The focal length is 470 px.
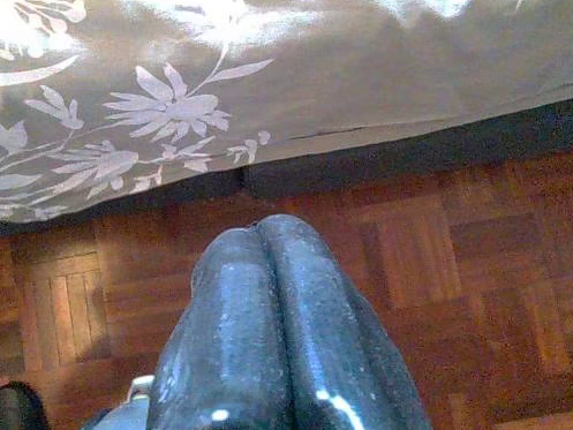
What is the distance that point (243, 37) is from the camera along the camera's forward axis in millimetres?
244

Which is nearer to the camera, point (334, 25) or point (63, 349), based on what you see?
point (334, 25)

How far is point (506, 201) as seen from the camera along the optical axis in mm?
680

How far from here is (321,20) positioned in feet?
0.805

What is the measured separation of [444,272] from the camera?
2.198ft

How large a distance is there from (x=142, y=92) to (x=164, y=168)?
112mm

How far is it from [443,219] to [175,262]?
14.94 inches

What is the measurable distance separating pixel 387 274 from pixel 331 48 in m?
0.454

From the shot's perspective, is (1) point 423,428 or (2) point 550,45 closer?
(1) point 423,428

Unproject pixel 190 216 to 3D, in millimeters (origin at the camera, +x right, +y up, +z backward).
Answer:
(-132, -2, -627)

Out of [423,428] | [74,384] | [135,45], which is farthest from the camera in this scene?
[74,384]

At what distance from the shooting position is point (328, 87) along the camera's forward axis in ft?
0.947

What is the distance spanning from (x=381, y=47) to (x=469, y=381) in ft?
1.861

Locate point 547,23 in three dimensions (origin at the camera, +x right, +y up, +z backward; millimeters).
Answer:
(149, 110, -272)

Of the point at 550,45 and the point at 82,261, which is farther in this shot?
the point at 82,261

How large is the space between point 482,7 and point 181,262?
0.478m

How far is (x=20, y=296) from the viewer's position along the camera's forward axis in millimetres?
614

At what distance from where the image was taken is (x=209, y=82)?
10.26 inches

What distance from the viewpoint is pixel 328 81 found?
11.17 inches

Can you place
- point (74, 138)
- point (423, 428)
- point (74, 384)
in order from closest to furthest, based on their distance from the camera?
point (423, 428) → point (74, 138) → point (74, 384)

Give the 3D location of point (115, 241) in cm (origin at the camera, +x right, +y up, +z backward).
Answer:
(-23.5, -3.7, -62.3)

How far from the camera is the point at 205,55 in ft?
0.802

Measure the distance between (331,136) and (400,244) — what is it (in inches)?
13.53
